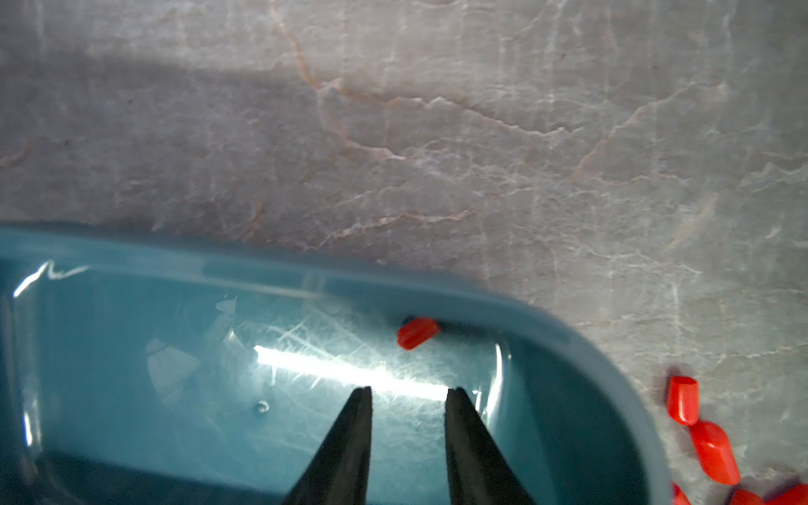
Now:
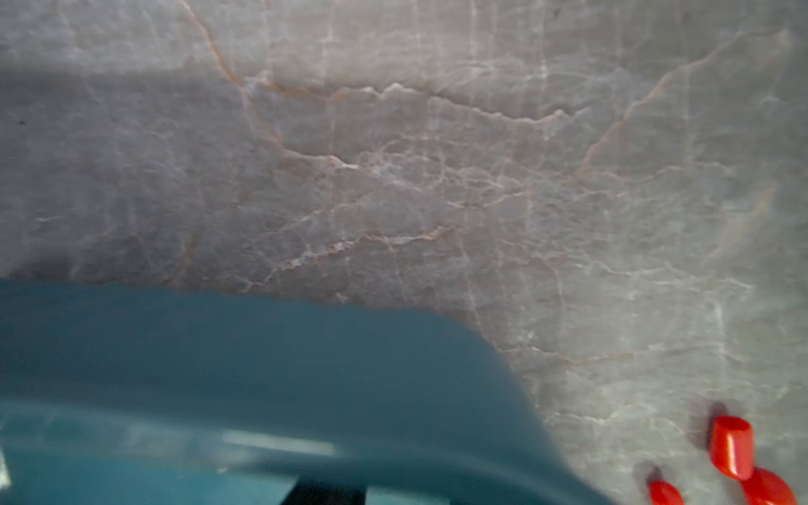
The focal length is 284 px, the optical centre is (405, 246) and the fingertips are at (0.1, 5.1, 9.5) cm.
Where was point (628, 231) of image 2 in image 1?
[609, 223]
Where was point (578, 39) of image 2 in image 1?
[577, 76]
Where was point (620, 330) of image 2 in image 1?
[600, 302]
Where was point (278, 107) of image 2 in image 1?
[345, 107]
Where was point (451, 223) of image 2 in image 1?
[474, 208]
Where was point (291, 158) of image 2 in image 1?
[352, 148]
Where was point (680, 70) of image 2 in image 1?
[649, 105]
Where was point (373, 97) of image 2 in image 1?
[421, 105]
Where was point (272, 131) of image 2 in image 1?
[338, 125]
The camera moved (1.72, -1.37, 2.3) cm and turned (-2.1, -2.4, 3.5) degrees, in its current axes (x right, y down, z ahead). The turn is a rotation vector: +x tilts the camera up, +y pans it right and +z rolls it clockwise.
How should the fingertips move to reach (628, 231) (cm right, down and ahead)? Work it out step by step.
Same point in image 1: (609, 223)
Lens distortion: small
With the camera's turn undone = (609, 223) rotated by (2.1, 2.4, -3.5) degrees = (626, 198)
Shift in y = 198 − 231 = -33 px
Pixels from centre = 198 − 246 = -48 px
Depth = (focal length × move down − pixels from centre × move ahead) ÷ shift = (284 × (-1.37) − (-48) × 2.3) ÷ (-33) = (-389.08 − (-110.4)) ÷ (-33) = -278.68 ÷ (-33) = 8.4 cm
Right of the camera = (x − centre x) × depth ÷ focal length = (628 − 405) × 8.4 ÷ 284 = 6.6 cm
Down from the camera = (y − centre y) × depth ÷ focal length = (231 − 246) × 8.4 ÷ 284 = -0.4 cm
From the fingertips = (right, down, depth) − fingertips = (6.6, -0.4, 8.4) − (0.1, 5.1, 9.5) = (6.5, -5.5, -1.1) cm
Between the fingers? no
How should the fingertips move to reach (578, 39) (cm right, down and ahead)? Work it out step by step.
Same point in image 1: (577, 76)
Lens distortion: small
With the camera's turn undone = (577, 76) rotated by (2.1, 2.4, -3.5) degrees = (586, 46)
Shift in x = 586 − 578 = 8 px, too small to triangulate
Estimated depth ≈ 8.0 cm
Right of the camera ≈ 4.9 cm
Down from the camera ≈ -5.5 cm
From the fingertips = (right, down, depth) − fingertips = (4.9, -5.5, 8.0) − (0.1, 5.1, 9.5) = (4.8, -10.6, -1.5) cm
Between the fingers? no
